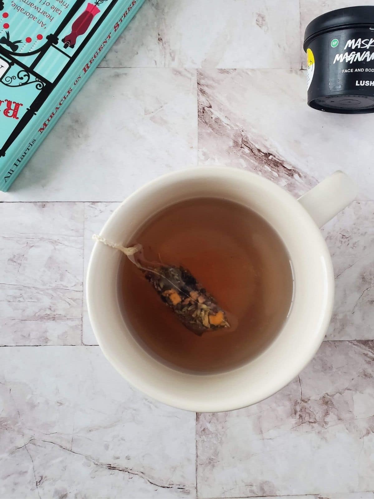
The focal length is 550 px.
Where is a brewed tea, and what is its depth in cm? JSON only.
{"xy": [223, 275], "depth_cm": 26.9}
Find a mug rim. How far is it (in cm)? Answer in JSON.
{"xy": [221, 404], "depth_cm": 22.5}
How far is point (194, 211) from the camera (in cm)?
26.4
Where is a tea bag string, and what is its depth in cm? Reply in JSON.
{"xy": [130, 254], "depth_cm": 24.7}
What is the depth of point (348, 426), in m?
0.31
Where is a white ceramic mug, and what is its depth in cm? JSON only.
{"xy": [300, 314], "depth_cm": 24.6}
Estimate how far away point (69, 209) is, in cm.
30.6
